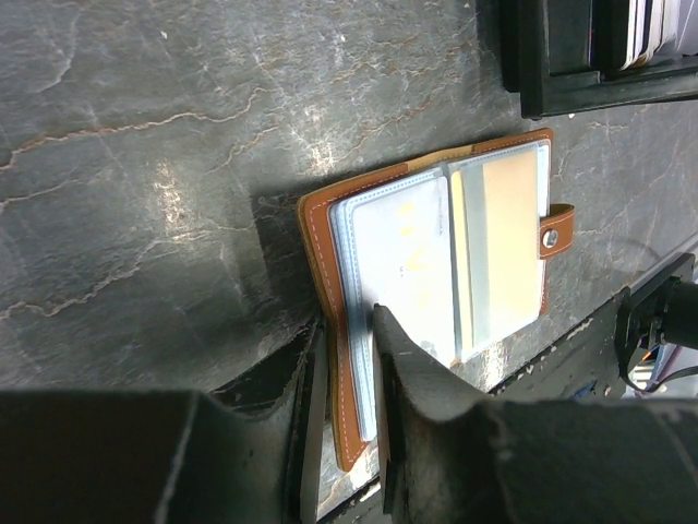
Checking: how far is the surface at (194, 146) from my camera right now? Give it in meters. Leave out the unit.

0.117

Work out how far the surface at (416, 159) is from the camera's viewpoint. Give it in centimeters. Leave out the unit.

16.8

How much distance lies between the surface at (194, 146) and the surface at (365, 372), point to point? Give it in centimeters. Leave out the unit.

9.6

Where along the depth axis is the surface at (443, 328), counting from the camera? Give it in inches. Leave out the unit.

7.4

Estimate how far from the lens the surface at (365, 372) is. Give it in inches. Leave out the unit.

6.2

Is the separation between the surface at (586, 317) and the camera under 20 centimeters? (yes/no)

no

